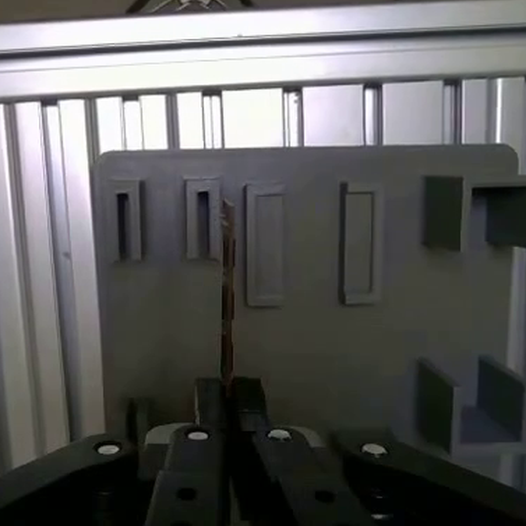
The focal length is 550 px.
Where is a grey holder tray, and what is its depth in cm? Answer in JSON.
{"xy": [374, 251], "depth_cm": 26.2}
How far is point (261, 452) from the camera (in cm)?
11.0
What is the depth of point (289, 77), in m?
0.27
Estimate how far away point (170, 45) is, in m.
0.27
